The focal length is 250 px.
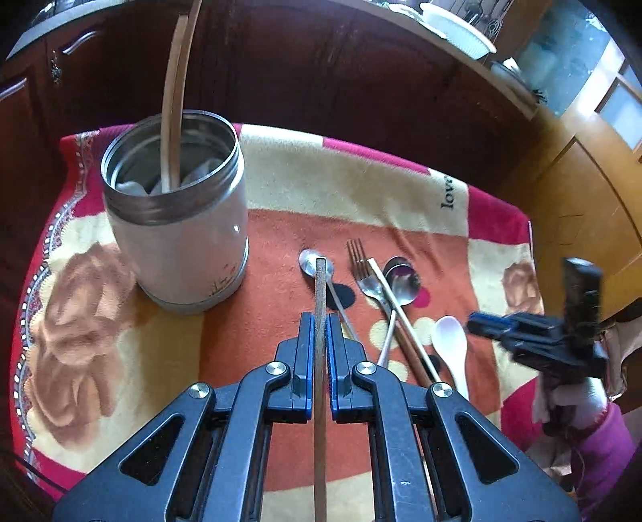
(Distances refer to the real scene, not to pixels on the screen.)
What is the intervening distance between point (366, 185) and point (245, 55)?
2.478ft

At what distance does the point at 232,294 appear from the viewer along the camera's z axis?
0.679ft

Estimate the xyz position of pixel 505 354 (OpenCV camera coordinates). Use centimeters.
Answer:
(27.4, 13.4, 26.6)

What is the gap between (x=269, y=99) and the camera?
0.771 meters

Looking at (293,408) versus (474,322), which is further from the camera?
(474,322)

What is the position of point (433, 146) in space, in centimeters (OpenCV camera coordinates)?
(52.5, -52.9, 95.0)

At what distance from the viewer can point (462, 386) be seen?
0.731ft

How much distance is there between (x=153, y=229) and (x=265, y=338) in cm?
13.0

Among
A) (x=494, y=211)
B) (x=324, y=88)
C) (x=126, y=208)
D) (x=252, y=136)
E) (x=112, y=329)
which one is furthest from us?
(x=324, y=88)

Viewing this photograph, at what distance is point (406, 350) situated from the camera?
22.8 cm

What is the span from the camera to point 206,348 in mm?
178

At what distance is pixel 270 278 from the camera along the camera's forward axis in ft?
0.740

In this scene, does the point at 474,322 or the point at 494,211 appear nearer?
the point at 474,322

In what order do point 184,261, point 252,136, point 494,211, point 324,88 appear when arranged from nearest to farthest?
1. point 184,261
2. point 252,136
3. point 494,211
4. point 324,88

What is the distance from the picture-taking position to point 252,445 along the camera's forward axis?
0.155 ft

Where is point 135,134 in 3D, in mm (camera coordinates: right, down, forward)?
(-111, -79, 105)

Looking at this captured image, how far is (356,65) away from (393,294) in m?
0.833

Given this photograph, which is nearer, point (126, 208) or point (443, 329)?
point (126, 208)

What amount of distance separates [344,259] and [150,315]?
0.196 meters

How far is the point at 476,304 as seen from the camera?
29.2cm

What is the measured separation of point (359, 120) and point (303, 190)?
0.802 m

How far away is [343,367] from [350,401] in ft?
0.052

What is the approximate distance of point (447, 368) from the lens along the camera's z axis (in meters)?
0.232
